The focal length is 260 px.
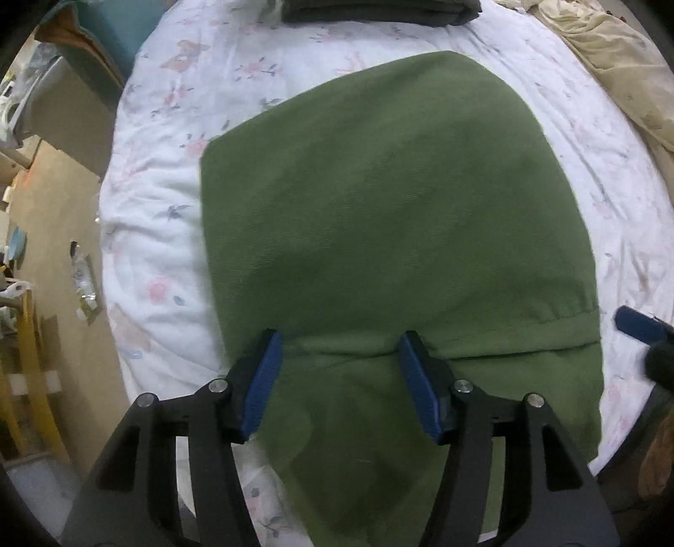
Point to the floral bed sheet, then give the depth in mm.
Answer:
(160, 269), 149 mm

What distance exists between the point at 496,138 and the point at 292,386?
0.177 m

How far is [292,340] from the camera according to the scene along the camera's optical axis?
12.5 centimetres

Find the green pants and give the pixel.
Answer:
[391,219]

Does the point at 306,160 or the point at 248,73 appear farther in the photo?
the point at 248,73

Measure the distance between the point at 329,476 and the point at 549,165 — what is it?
0.748 ft

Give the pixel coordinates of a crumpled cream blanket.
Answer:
(610, 67)

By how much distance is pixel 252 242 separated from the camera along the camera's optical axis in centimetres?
12.2

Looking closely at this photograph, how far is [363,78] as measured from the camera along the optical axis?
0.397ft

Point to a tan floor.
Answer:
(55, 261)

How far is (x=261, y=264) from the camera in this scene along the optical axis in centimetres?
12.1

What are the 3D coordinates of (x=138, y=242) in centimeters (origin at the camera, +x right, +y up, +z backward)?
(-15.1, 2.1, -15.3)

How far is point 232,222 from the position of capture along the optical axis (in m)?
0.127

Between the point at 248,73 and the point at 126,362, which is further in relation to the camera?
the point at 248,73

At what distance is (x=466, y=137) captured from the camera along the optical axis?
114 millimetres

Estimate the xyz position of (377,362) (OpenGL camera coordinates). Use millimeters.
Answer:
(20, -45, -122)

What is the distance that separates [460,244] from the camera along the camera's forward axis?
0.115m

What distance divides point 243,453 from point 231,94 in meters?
0.291

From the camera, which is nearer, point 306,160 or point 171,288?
point 306,160

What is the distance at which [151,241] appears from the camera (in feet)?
0.505

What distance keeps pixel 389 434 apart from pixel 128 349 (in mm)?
178
